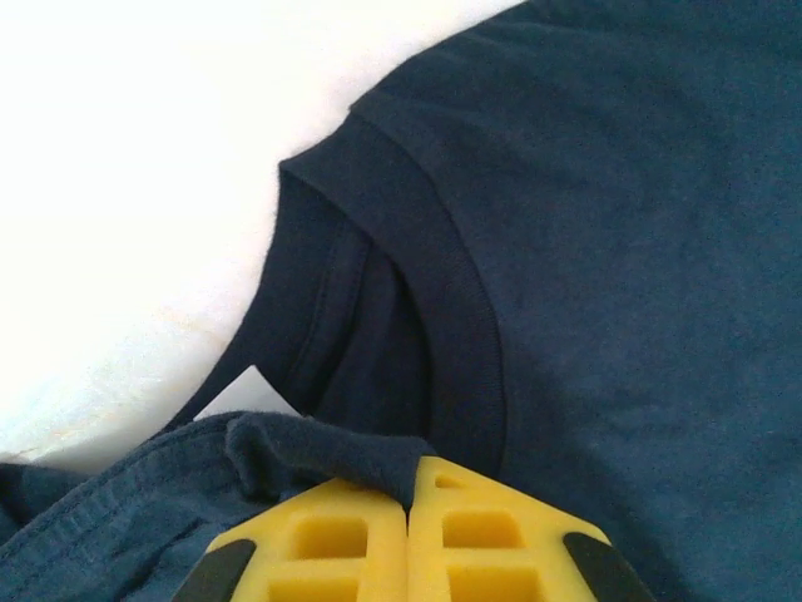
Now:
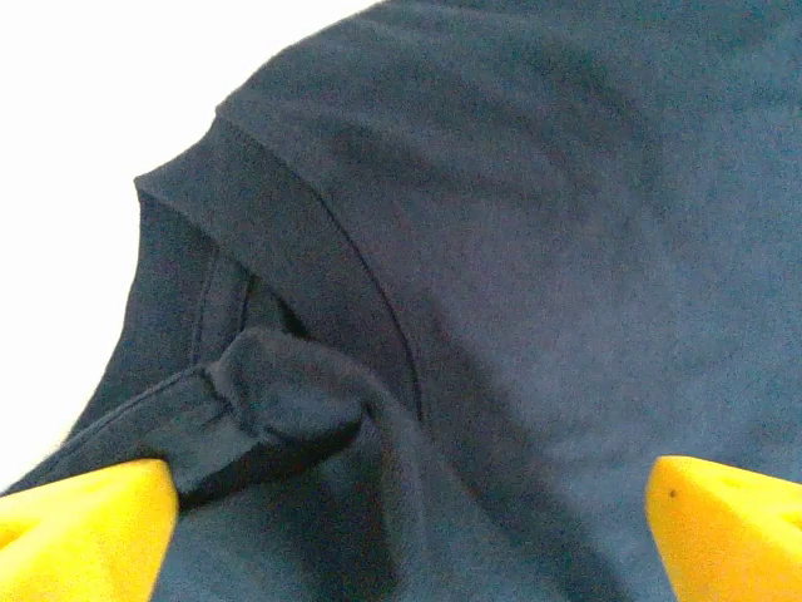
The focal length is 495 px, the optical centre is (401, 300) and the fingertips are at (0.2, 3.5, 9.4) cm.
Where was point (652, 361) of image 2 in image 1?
[712, 343]
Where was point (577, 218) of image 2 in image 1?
[647, 211]
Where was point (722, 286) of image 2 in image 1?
[784, 278]
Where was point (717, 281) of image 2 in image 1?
[779, 273]
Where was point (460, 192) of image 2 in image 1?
[547, 184]
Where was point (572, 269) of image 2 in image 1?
[641, 256]
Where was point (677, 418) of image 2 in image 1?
[735, 398]
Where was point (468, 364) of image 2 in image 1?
[543, 334]
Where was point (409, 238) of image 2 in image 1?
[500, 222]
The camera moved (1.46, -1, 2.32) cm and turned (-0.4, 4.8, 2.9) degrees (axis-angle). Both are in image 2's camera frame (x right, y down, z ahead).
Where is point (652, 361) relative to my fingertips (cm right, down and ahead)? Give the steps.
In image 1: (712, 343)
Lens distortion: small
With the camera's turn undone = (712, 343) rotated by (0.4, -4.8, -2.9) degrees = (658, 324)
Shift in y = 324 - 361 = -37 px
Pixels from centre = 324 - 300 = 24 px
Depth = (focal length * move down - pixels from centre * move ahead) / shift = (495 * (-1) - 24 * 2.32) / (-37) = (-495 - 55.68) / (-37) = -550.68 / (-37) = 14.9 cm
Right of the camera = (x - centre x) * depth / focal length = (652 - 401) * 14.9 / 495 = 7.6 cm
Down from the camera = (y - centre y) * depth / focal length = (361 - 300) * 14.9 / 495 = 1.8 cm
Offset = (right, down, depth) - fingertips = (7.6, 1.8, 14.9) - (0.2, 3.5, 9.4) = (7.4, -1.7, 5.5) cm
Between the fingers? no
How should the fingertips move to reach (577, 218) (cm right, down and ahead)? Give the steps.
In image 1: (647, 211)
Lens distortion: small, but the shift is too small to rely on once the turn is undone
Depth ~ 13.7 cm
Right of the camera = (x - centre x) * depth / focal length = (577 - 401) * 13.7 / 495 = 4.9 cm
Down from the camera = (y - centre y) * depth / focal length = (218 - 300) * 13.7 / 495 = -2.3 cm
Offset = (right, down, depth) - fingertips = (4.9, -2.3, 13.7) - (0.2, 3.5, 9.4) = (4.7, -5.8, 4.3) cm
Between the fingers? no
